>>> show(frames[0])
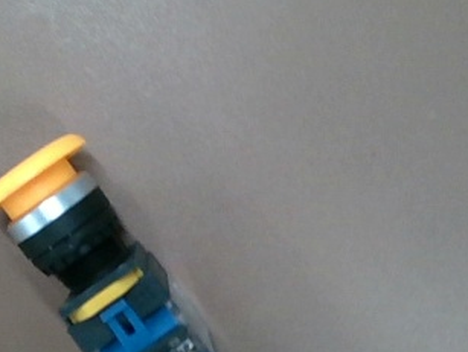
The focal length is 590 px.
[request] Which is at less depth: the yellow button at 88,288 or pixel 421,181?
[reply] the yellow button at 88,288
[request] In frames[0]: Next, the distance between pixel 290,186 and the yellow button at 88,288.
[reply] roughly 7.7 cm
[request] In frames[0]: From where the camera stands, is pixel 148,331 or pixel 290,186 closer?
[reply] pixel 148,331
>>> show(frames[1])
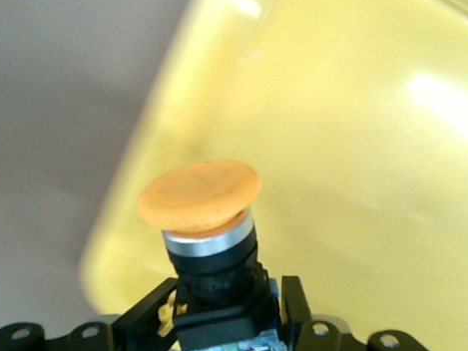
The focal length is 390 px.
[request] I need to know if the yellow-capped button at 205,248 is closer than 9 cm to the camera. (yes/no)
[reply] no
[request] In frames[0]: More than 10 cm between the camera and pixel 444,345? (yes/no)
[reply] yes
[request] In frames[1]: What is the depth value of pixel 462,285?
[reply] roughly 24.9 cm
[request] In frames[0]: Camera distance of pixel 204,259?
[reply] roughly 19.6 cm
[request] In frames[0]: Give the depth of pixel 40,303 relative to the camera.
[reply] roughly 18.8 cm
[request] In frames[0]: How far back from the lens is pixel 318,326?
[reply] roughly 20.4 cm
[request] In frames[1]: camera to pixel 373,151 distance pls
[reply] roughly 22.2 cm
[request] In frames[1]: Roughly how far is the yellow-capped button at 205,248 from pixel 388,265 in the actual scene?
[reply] roughly 16.9 cm
